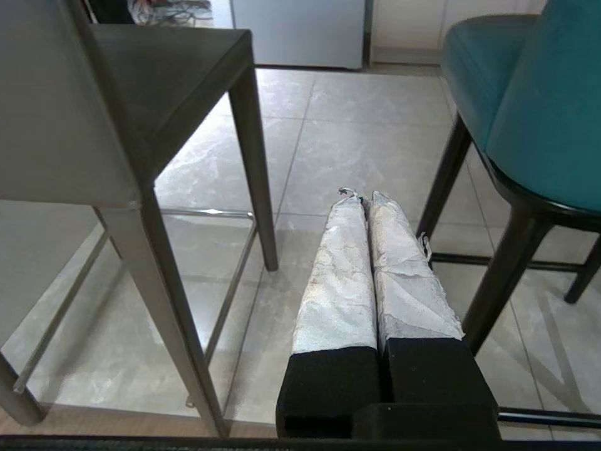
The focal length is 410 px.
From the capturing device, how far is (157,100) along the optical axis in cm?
43.5

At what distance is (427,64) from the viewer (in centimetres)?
196.9

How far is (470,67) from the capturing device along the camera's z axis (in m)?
0.438

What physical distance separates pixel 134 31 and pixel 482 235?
92.3 cm

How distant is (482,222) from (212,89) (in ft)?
2.893

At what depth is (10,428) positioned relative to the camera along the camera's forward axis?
752 millimetres

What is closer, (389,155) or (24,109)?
(24,109)

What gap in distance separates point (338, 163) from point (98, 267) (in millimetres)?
770

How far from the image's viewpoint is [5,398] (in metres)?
0.666

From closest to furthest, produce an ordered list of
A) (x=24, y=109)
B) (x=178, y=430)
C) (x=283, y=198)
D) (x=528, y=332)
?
(x=24, y=109) → (x=178, y=430) → (x=528, y=332) → (x=283, y=198)

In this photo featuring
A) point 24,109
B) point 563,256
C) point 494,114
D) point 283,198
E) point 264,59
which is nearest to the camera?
point 24,109

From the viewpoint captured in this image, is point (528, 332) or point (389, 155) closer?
point (528, 332)

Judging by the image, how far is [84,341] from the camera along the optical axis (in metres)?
0.866

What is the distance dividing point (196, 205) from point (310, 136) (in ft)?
1.707

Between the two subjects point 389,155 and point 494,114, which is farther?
point 389,155

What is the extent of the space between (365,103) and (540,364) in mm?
1230

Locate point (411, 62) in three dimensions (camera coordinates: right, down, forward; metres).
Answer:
(0.551, -0.806, 1.985)

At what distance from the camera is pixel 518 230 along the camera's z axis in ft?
1.330

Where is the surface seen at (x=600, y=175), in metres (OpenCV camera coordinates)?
(0.230, -0.039, 0.294)

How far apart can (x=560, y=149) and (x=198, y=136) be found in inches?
54.19

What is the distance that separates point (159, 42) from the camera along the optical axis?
1.896ft

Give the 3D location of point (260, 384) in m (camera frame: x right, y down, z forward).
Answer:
(-0.077, 0.306, 0.783)

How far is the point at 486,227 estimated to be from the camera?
3.586 ft
